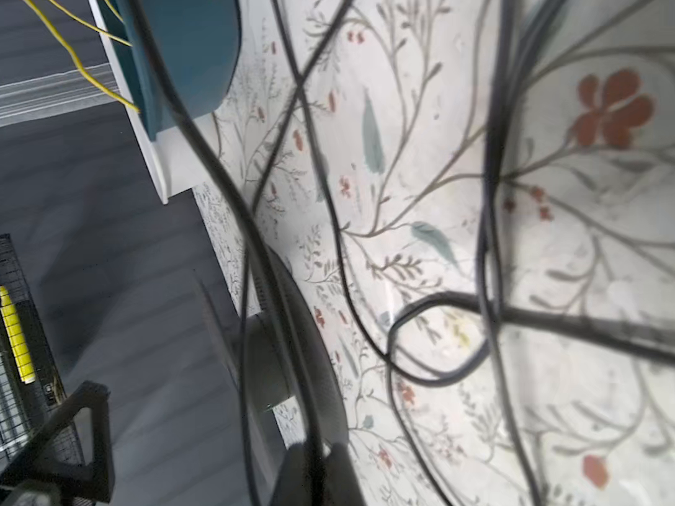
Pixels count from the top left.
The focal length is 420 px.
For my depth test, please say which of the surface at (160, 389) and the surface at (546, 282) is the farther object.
surface at (160, 389)

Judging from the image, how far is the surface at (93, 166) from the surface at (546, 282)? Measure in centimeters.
80.1

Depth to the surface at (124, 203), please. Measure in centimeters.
73.7

